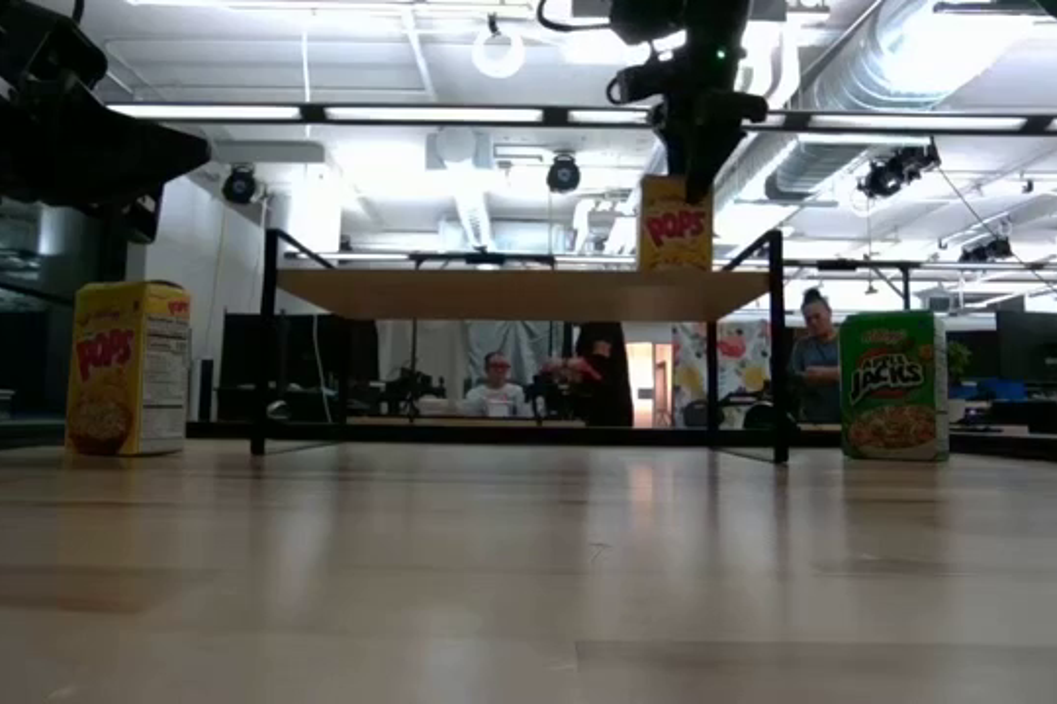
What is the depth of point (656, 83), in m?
0.578
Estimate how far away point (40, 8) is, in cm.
36.9
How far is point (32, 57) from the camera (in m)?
0.370
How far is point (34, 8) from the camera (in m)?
0.369
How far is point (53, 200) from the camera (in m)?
0.391
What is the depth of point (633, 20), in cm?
63.6
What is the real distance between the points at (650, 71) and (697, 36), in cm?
6.5
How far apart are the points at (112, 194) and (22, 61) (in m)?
0.083
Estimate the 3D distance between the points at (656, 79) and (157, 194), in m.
0.423
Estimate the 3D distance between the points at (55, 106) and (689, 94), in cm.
49.1
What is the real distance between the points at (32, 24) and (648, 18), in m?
0.499
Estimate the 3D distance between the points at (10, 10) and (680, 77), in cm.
49.8
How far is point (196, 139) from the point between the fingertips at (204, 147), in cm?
0.6
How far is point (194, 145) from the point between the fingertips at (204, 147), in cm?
0.6
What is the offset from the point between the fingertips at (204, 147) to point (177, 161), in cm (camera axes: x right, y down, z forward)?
-1.4, 0.9, -0.4
